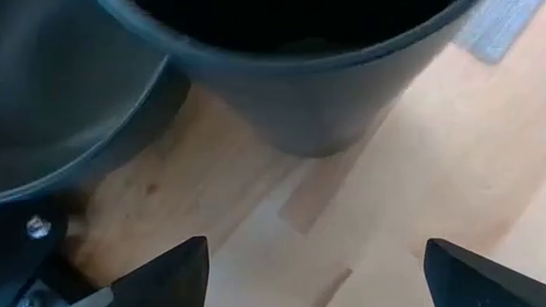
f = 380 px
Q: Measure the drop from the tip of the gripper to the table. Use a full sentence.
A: To bring its tips level with the table, the hand must descend 9.0 cm.
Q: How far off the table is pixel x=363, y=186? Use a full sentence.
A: Relative to the table, the height of pixel x=363, y=186 is 0.0 cm.
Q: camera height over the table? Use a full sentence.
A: The lens's height over the table is 20.0 cm.
